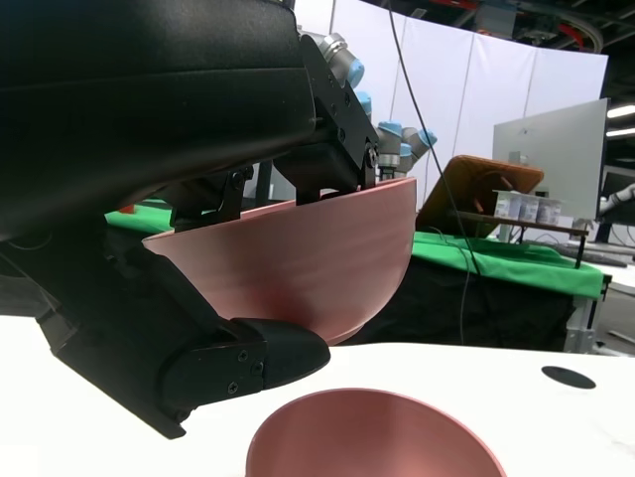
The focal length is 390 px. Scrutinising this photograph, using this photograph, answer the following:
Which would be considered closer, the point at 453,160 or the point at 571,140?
the point at 453,160

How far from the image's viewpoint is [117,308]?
93 millimetres

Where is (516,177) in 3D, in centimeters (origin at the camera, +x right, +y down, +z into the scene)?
(51.7, -16.3, 104.7)

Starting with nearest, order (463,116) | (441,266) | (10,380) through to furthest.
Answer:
1. (10,380)
2. (441,266)
3. (463,116)

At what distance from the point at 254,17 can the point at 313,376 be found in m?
0.39

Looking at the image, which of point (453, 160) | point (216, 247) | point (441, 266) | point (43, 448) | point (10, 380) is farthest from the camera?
point (453, 160)

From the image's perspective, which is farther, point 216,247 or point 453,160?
point 453,160

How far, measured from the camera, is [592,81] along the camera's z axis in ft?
7.67

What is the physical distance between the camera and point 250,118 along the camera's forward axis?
7.8 centimetres

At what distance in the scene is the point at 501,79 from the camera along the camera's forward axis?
2268 millimetres

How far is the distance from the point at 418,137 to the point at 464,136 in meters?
0.95

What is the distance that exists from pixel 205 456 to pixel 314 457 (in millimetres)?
87

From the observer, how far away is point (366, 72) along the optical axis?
84.97 inches

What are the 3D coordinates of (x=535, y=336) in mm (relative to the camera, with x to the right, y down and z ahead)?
(498, 230, 917)

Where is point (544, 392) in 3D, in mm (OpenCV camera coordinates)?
(252, 175, 445)

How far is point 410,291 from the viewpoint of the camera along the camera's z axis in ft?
2.87

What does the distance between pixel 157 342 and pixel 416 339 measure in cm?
84.5

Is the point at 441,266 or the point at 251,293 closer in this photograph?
the point at 251,293

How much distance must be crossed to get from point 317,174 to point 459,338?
857 mm

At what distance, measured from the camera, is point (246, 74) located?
0.08m

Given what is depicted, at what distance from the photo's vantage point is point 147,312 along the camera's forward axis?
0.10 metres

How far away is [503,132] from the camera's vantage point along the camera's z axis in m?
1.66

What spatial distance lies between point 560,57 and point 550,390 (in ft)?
8.17
